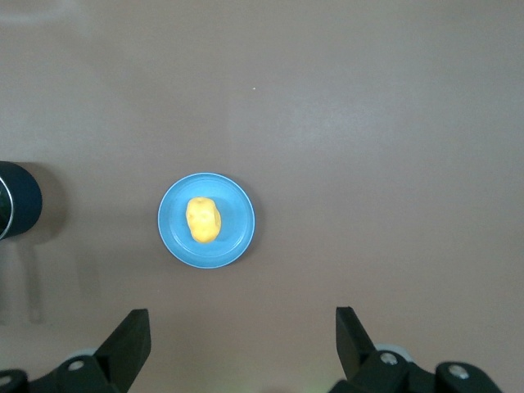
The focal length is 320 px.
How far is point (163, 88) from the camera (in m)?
0.633
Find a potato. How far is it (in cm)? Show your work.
Position in the image: (202, 219)
Edges: (196, 197), (211, 241)
Size in pixels = √((211 - 196)² + (241 - 197)²) = 46 px
True size ≈ 8.9 cm
Depth = focal length · true size / size in pixels = 320 · 8.9 / 46 = 61.9 cm
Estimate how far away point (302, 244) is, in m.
0.664
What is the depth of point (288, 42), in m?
0.617
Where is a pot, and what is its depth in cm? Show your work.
Position in the image: (18, 201)
Edges: (21, 167), (21, 233)
Size in pixels = 233 - 167 = 66 px
True size ≈ 13.4 cm
Depth = focal length · true size / size in pixels = 320 · 13.4 / 66 = 65.0 cm
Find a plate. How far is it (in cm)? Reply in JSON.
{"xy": [233, 237], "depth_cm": 65.4}
